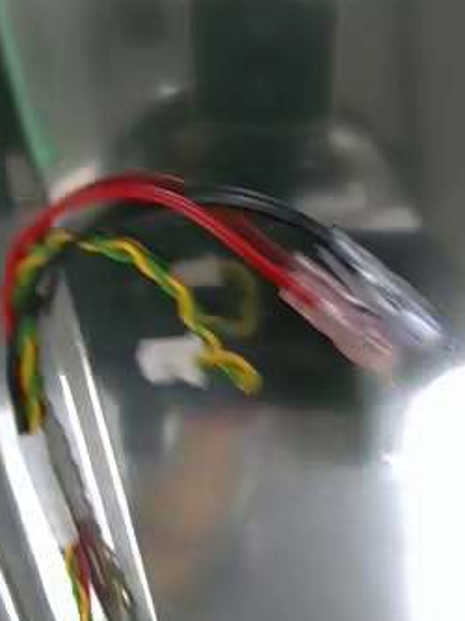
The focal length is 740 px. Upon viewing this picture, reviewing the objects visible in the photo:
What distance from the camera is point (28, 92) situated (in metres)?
0.111

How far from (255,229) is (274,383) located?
0.028 m

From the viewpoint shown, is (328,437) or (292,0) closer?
(292,0)

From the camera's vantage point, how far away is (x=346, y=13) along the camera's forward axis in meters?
0.105

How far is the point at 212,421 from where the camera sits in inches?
5.09

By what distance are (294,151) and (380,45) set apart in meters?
0.019

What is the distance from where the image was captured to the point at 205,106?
0.110 m

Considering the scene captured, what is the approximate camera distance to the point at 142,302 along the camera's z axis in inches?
4.80

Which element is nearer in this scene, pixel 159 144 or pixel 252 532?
pixel 159 144

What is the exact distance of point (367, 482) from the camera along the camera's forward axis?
132mm

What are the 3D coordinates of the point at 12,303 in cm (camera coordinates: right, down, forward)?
(-3.6, -0.1, 12.3)

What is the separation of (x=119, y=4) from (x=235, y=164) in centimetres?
2.7

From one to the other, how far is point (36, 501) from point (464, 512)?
8.0 centimetres

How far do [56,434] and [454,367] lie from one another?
71 mm

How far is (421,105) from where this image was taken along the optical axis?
0.356 feet

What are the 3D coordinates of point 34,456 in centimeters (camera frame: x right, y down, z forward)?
(-3.6, 2.7, 13.4)

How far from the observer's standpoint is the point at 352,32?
0.346ft

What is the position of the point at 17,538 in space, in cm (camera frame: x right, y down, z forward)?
(-4.1, 4.4, 14.1)

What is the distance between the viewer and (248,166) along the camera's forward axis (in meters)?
0.113

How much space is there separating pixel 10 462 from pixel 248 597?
5.4 centimetres

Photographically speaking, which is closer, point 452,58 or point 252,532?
point 452,58
